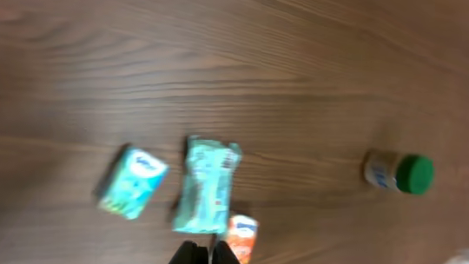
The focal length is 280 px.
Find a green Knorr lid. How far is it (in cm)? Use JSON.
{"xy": [415, 169], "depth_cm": 44.8}
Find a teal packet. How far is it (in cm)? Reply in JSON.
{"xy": [212, 157], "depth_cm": 35.5}
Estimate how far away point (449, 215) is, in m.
0.697
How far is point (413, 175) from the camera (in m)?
0.448
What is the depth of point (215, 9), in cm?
35.3
